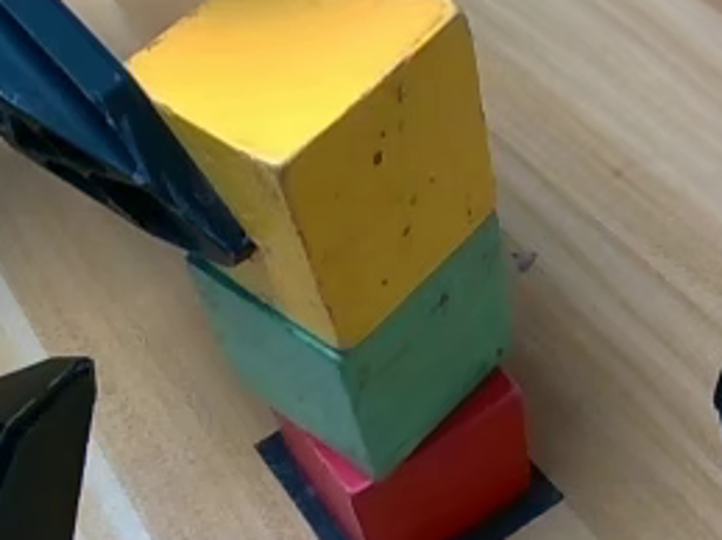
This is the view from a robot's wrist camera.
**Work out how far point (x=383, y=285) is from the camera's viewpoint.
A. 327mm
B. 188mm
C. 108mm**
B

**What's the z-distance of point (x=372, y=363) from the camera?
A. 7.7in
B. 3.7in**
A

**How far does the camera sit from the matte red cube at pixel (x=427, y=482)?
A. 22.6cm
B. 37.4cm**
A

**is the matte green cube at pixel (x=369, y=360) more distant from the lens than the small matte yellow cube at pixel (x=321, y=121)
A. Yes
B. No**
A

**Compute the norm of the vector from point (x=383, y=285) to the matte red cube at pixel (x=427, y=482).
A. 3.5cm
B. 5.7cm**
B

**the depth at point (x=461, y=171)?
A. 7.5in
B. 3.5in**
A

